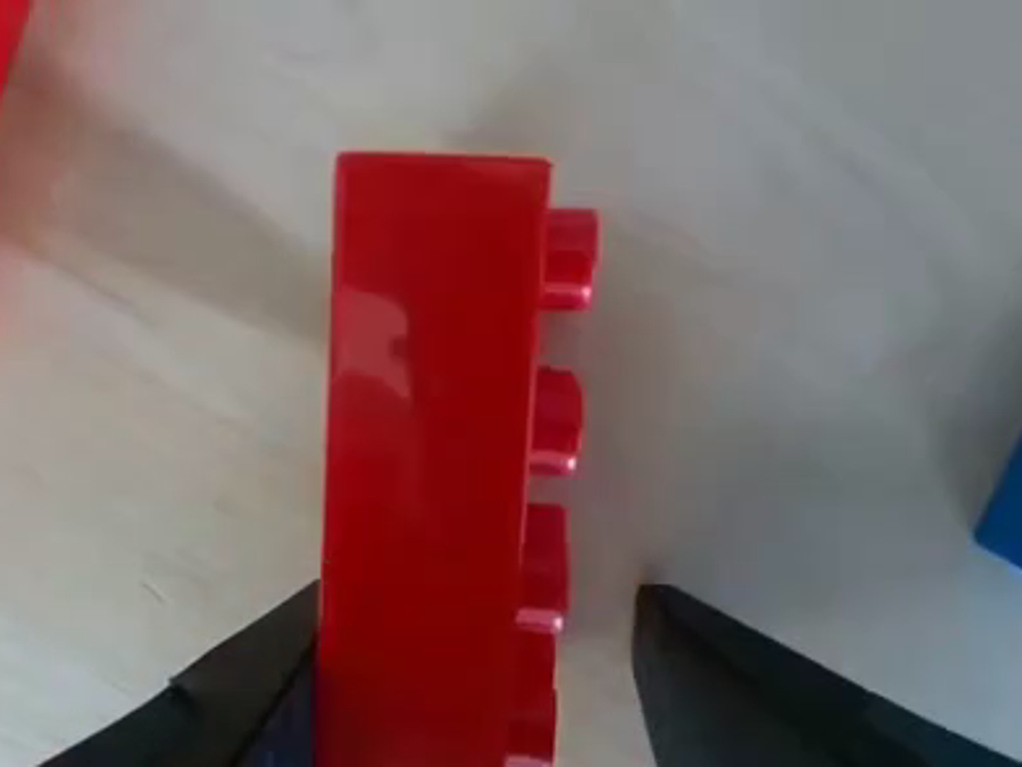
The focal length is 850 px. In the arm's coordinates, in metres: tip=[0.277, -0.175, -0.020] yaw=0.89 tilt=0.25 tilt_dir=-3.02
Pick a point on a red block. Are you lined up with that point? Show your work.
Red block: pixel (431, 496)
Spot straight below the gripper: (508, 624)
Offset right in the picture: about -0.005 m
Offset up in the picture: about 0.022 m
Picture right, in the arm's axes = (cos(yaw), sin(yaw)) = (cos(0.89), sin(0.89)) = (0.629, 0.777)
Picture up, in the arm's axes = (-sin(yaw), cos(yaw)) = (-0.777, 0.629)
Move = offset right * picture right + offset up * picture up = -0.005 * (0.629, 0.777) + 0.022 * (-0.777, 0.629) = (-0.020, 0.010) m
Goal = tip + move = (0.277, -0.175) + (-0.020, 0.010) = (0.257, -0.165) m
Distance to move = sqrt((-0.020)^2 + 0.010^2) = 0.022 m
Lined up (within 0.02 m)? 0.022 >= 0.02, so no
